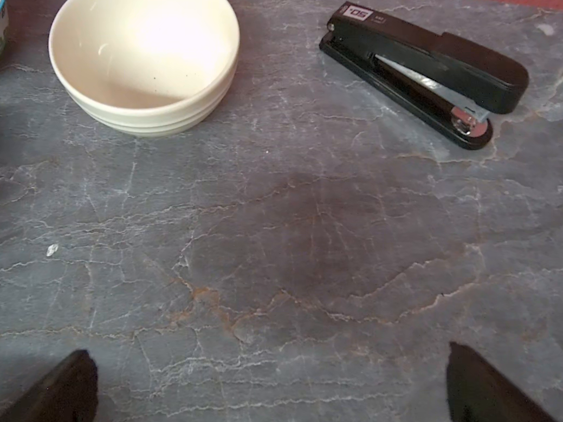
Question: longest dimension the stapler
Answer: 13.8 centimeters.

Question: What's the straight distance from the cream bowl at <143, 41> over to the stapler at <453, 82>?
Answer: 22.6 centimeters.

